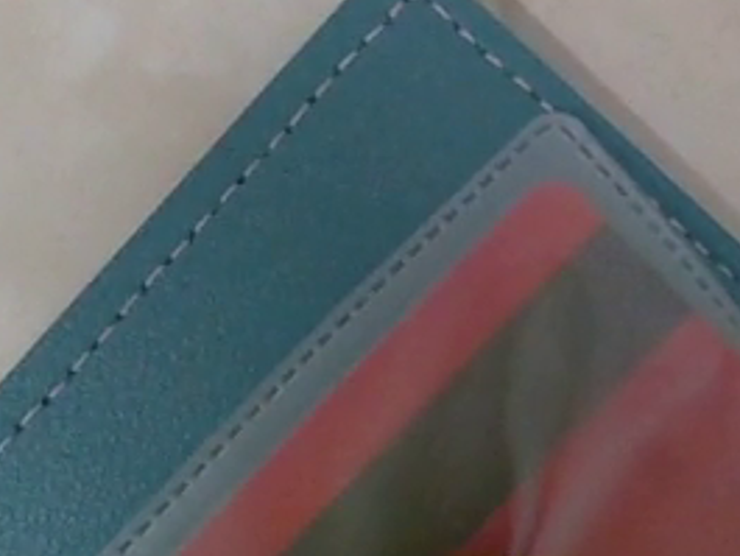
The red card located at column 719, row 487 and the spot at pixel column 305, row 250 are 1.7 inches apart.
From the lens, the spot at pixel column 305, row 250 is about 3.8 inches away.
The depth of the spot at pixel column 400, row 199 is 3.8 inches.
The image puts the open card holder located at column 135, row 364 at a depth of 3.9 inches.
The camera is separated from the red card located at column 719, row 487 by 3.8 inches.
